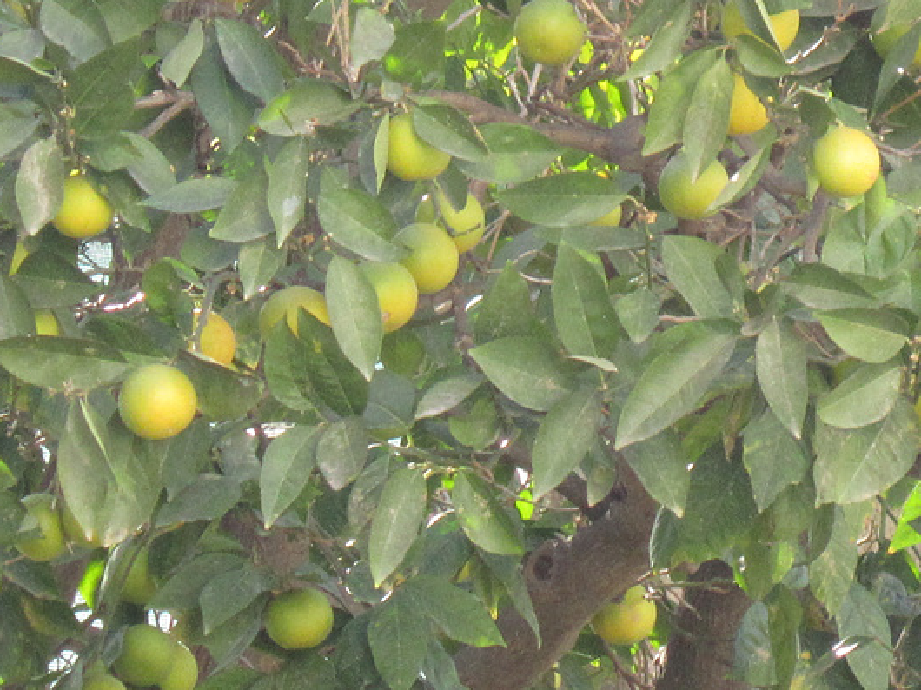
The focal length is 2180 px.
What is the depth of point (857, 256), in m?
2.020
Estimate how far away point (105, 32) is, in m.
1.962
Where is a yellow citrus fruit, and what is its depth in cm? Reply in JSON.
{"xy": [157, 402], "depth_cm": 191.9}
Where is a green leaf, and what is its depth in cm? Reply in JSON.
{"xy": [61, 362], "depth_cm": 192.1}
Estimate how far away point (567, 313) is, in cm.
199.0
